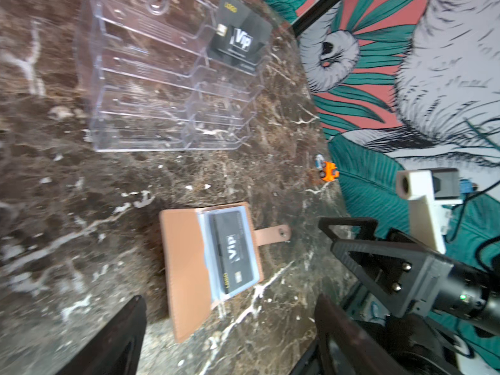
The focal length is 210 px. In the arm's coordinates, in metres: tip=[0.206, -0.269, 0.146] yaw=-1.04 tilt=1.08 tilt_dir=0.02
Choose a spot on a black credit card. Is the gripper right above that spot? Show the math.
Black credit card: pixel (231, 251)
Where the gripper would land: (125, 294)
Offset right in the picture ≈ 0.116 m
Offset up in the picture ≈ 0.042 m
Picture right, in the arm's axes = (cos(yaw), sin(yaw)) = (cos(-1.04), sin(-1.04)) = (0.506, -0.862)
Picture up, in the arm's axes = (-sin(yaw), cos(yaw)) = (0.862, 0.506)
Move = offset right × picture right + offset up × picture up = 0.116 × (0.506, -0.862) + 0.042 × (0.862, 0.506) = (0.095, -0.079) m
Target = tip + move = (0.206, -0.269) + (0.095, -0.079) = (0.301, -0.348) m
Distance to move = √(0.095² + (-0.079)²) = 0.124 m
Lined up (within 0.02 m)? 0.124 ≥ 0.02, so no
